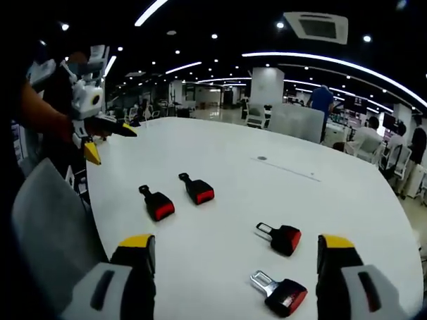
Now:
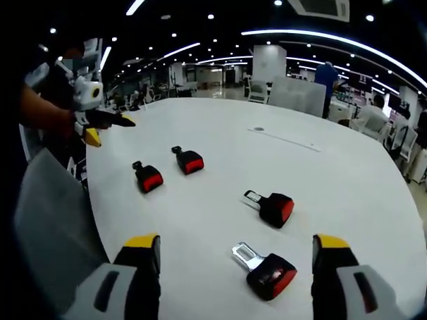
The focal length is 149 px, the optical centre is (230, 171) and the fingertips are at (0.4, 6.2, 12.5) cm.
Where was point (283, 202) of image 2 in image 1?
[292, 233]
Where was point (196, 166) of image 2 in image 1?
[207, 197]
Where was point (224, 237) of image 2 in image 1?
[241, 266]
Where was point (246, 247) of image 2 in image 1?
[263, 274]
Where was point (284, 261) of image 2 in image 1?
[296, 284]
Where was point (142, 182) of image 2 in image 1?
[154, 210]
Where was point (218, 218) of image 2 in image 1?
[234, 249]
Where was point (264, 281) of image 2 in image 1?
[281, 302]
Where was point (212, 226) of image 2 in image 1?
[228, 257]
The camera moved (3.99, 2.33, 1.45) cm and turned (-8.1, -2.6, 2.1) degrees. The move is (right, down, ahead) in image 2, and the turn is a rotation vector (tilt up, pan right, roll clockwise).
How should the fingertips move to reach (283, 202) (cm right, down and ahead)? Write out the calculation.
In image 1: (292, 233)
Lens distortion: too large to triangulate
Estimated depth ≈ 21.8 cm
Right of the camera ≈ 8.3 cm
Down from the camera ≈ 4.8 cm
From the fingertips = (right, down, depth) - fingertips = (8.3, 4.8, 21.8) - (0.4, 6.2, 12.5) = (7.9, -1.4, 9.3) cm
Between the fingers? no
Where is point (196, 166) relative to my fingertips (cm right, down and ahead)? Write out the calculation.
In image 1: (207, 197)
Lens distortion: small
Without the rotation = (207, 197) rotated by (8.1, 2.6, -2.1) degrees = (215, 176)
Disparity in x = 215 - 196 = 19 px
Pixels from centre = 215 - 230 = -15 px
Depth = (focal length × move right - pixels from centre × move ahead) / disparity = (149 × 3.99 - (-15) × 1.45) / 19 = (594.51 - (-21.75)) / 19 = 616.26 / 19 = 32.4 cm
Right of the camera ≈ -7.6 cm
Down from the camera ≈ -1.1 cm
From the fingertips = (right, down, depth) - fingertips = (-7.6, -1.1, 32.4) - (0.4, 6.2, 12.5) = (-8.0, -7.3, 19.9) cm
Between the fingers? no
